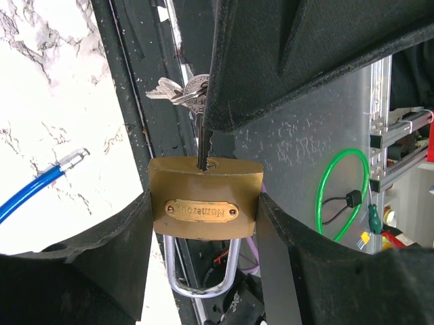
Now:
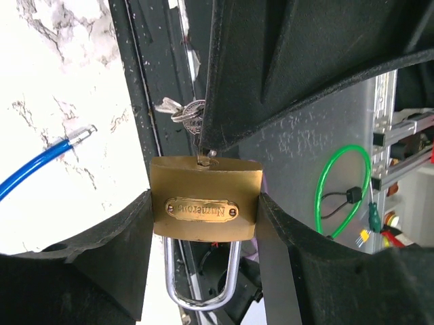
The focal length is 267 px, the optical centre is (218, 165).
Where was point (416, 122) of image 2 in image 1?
[411, 122]
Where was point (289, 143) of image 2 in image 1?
[287, 152]
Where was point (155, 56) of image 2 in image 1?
[148, 72]
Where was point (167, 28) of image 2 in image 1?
[159, 41]
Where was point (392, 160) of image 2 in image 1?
[388, 161]
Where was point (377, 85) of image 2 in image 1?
[372, 87]
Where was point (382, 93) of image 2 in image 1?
[378, 95]
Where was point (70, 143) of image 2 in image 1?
[61, 169]
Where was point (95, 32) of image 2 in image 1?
[83, 50]
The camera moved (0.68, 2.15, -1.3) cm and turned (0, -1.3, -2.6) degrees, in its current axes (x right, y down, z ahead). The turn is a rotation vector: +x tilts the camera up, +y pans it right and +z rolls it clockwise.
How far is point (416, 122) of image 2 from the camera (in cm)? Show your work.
Same point in image 1: (411, 122)
Lens distortion: small
With the camera's turn undone = (411, 122) rotated by (0, 1.3, 2.6) degrees = (422, 130)
Shift in y = 130 − 122 = 8 px, too small to triangulate
Depth ≈ 67.4 cm
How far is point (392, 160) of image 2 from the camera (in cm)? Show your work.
Same point in image 1: (388, 161)
Lens distortion: small
With the camera's turn undone = (388, 161) rotated by (0, 1.3, 2.6) degrees = (397, 169)
Shift in y = 169 − 160 = 9 px, too small to triangulate
Depth ≈ 70.9 cm
